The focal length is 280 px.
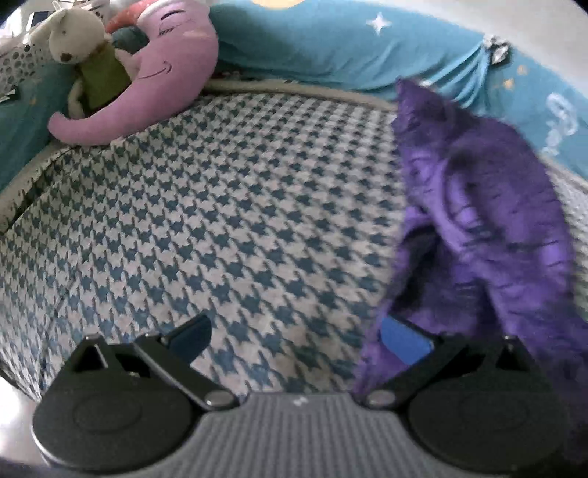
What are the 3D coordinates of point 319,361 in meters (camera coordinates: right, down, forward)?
(0.012, 0.066, 0.159)

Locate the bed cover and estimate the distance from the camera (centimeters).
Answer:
(221, 206), 23.8 centimeters

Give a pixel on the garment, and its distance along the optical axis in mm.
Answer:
(489, 221), 179 mm

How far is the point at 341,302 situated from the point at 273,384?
72 millimetres

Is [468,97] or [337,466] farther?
[468,97]

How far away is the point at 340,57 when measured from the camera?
34.7 cm

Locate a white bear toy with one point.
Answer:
(81, 40)

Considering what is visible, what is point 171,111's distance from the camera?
0.30 meters

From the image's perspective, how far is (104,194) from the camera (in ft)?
0.80

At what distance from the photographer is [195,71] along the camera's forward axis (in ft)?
0.96

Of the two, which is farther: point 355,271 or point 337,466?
point 355,271

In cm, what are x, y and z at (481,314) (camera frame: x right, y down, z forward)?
(12.6, 4.2, 15.7)

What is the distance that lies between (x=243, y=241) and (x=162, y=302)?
8.0 cm

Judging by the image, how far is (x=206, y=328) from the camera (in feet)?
0.42

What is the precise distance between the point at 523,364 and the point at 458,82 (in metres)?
0.42

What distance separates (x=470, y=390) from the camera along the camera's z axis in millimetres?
55

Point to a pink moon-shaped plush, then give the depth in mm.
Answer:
(147, 85), 266 mm

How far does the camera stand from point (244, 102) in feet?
1.12

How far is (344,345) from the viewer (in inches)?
6.53

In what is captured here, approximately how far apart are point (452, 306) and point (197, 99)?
432mm

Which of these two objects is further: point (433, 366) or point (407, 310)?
point (407, 310)
